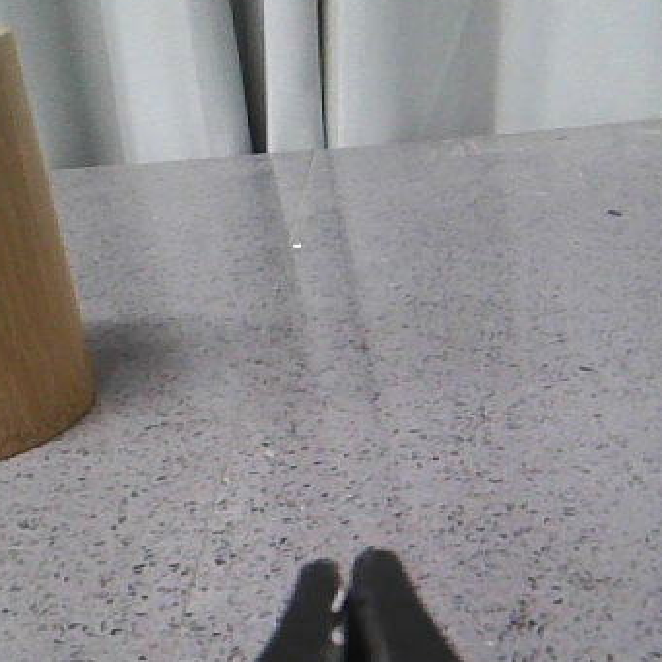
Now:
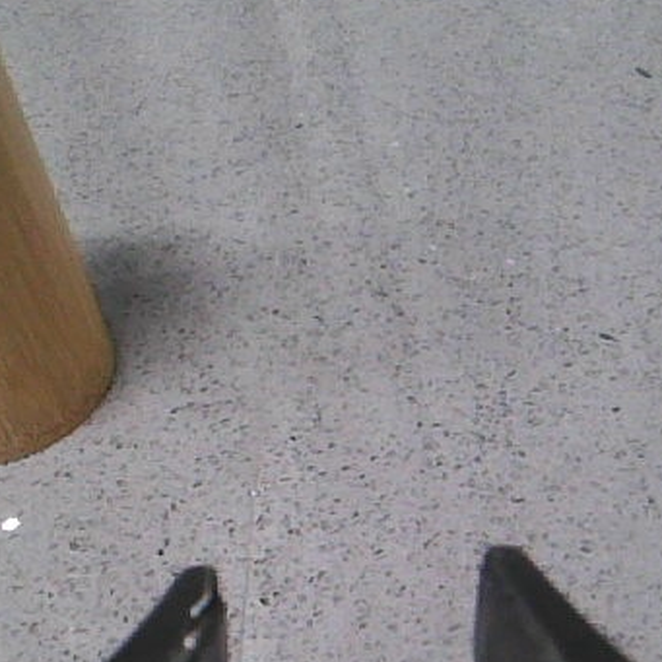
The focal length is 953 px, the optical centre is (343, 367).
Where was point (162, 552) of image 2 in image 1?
[115, 527]
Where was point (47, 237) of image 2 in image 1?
[39, 224]
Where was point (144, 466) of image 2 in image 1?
[109, 467]
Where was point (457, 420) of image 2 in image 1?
[434, 427]
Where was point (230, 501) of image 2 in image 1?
[193, 489]
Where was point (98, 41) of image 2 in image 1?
[119, 212]
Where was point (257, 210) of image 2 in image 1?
[249, 301]
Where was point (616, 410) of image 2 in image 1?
[597, 416]
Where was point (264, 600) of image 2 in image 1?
[220, 561]
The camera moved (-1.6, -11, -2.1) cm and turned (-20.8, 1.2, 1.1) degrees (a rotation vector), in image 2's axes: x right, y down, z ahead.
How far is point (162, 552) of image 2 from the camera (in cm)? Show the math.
Match in image 1: (115, 527)
Lens distortion: small
Without the rotation = (115, 527) rotated by (20.8, -1.2, -1.1) degrees = (92, 182)
Shift in y = 182 - 552 = -370 px
Pixels from centre = 182 - 367 = -185 px
Depth = (focal length * move down - pixels from centre * move ahead) / shift = (953 * (-11) - (-185) * (-2.1)) / (-370) = (-10483 - 388.5) / (-370) = -10871.5 / (-370) = 29.4 cm
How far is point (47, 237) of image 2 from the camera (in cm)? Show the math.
Match in image 1: (39, 224)
Lens distortion: small
Without the rotation = (39, 224) rotated by (20.8, -1.2, -1.1) degrees = (-32, -164)
Shift in y = -164 - 237 = -401 px
Pixels from centre = -164 - 367 = -531 px
Depth = (focal length * move down - pixels from centre * move ahead) / shift = (953 * (-11) - (-531) * (-2.1)) / (-401) = (-10483 - 1115.1) / (-401) = -11598.1 / (-401) = 28.9 cm
